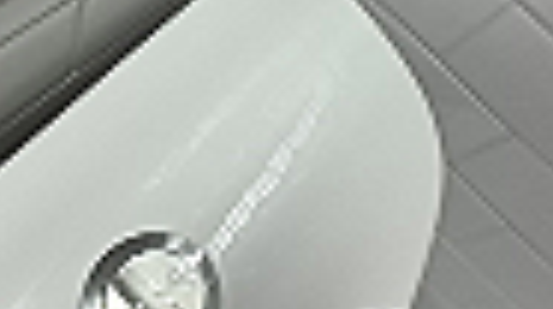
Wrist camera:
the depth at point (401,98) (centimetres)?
33.5cm.

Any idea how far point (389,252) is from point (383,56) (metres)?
0.129m.

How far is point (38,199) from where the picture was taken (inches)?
9.7in.

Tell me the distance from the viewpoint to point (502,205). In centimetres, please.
45.3cm.

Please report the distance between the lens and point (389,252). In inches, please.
11.5in.

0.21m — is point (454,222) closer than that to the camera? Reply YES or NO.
NO.

